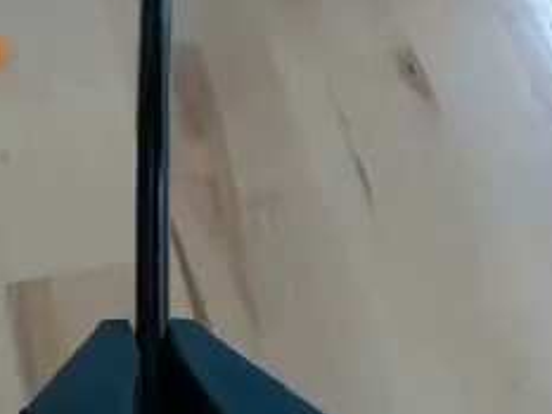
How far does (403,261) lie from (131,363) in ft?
0.429

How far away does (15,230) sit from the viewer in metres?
0.181

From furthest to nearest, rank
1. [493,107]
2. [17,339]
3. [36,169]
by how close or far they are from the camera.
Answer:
[493,107] → [36,169] → [17,339]

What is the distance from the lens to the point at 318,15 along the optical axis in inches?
9.48

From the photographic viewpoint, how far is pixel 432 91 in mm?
239

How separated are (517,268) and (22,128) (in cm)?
13.4

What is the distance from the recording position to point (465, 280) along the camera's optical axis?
21.2cm

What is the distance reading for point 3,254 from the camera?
17.8 centimetres

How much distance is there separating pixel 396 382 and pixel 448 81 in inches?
3.71

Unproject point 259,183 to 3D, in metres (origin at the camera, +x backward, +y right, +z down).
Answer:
(-0.208, -0.005, -0.006)

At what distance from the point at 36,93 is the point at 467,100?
124mm

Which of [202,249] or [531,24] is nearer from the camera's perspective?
[202,249]

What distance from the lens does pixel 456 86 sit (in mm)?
242

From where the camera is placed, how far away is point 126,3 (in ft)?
0.731

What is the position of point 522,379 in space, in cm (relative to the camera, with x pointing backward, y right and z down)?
(-20.4, 5.7, 4.2)

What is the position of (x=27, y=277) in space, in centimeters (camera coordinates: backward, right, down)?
(-17.7, -5.9, 1.7)

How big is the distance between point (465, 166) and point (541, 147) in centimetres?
2.5

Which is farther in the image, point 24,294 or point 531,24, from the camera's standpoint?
point 531,24

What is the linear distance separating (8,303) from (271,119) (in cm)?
8.9

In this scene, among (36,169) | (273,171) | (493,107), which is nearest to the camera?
(36,169)

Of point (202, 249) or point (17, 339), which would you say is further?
point (202, 249)

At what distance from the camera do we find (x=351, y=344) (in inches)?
7.66

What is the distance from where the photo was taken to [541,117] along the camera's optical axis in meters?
0.245
